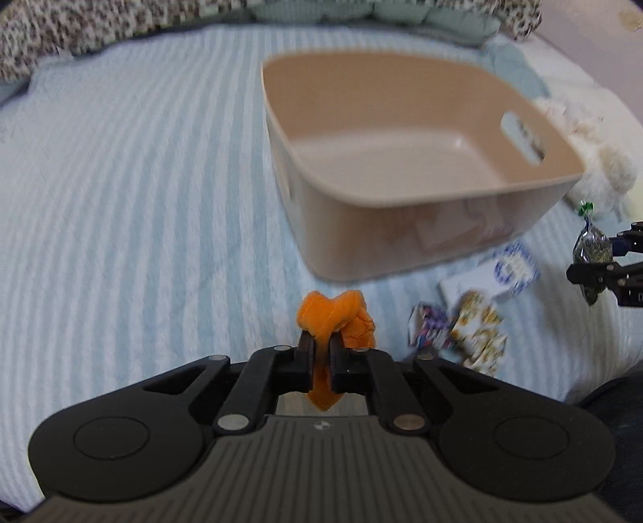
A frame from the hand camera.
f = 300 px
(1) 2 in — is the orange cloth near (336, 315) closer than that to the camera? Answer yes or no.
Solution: No
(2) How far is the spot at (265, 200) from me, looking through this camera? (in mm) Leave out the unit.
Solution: 275
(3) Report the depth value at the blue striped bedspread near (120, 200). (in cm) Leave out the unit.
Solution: 25.2
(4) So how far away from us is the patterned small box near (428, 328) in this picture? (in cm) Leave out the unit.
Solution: 20.7
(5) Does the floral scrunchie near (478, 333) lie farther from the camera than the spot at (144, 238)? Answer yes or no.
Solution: No
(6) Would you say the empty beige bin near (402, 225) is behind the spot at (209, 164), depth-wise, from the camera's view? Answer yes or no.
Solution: No
